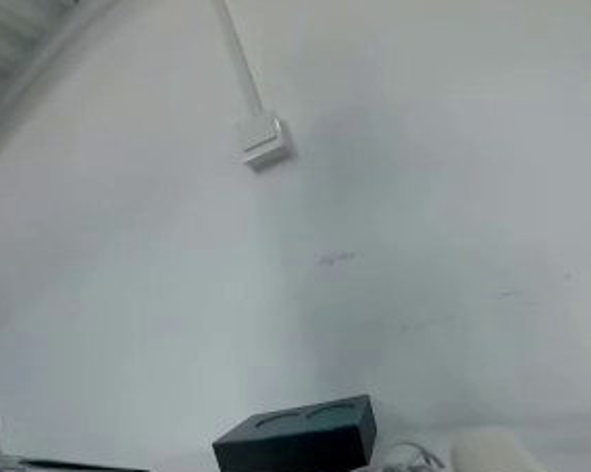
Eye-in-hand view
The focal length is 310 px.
<question>Tell me if the box at x=294, y=435 is beyond 20 centimetres from the camera.</question>
<answer>Yes.</answer>
<question>Estimate depth: the spot at pixel x=221, y=169. Tell me briefly.</question>
<answer>It's about 67.7 centimetres away.</answer>
<question>I need to know if the spot at pixel x=257, y=186 is closer than 110 centimetres to the camera.</question>
<answer>Yes.</answer>
<question>Measure how far the spot at pixel x=194, y=115 and the box at x=294, y=435 are from each other. Tell me briefly.</question>
<answer>Somewhere around 70.8 centimetres.</answer>
<question>If I'm looking through this camera, how far away is the spot at pixel x=21, y=287? Tell me briefly.</question>
<answer>The spot at pixel x=21, y=287 sits about 90.7 centimetres away.</answer>
<question>How far from the camera would you say the spot at pixel x=75, y=275 is? Tell me briefly.</question>
<answer>The depth is 79.3 centimetres.</answer>
<question>I'd like to know which is nearer the camera: the spot at pixel x=194, y=115 or the spot at pixel x=300, y=223. Tell me briefly.</question>
<answer>The spot at pixel x=300, y=223 is closest.</answer>
<question>How far does the spot at pixel x=55, y=362 lie from the point of view of this shot? Tell me briefly.</question>
<answer>It's 77.7 centimetres away.</answer>
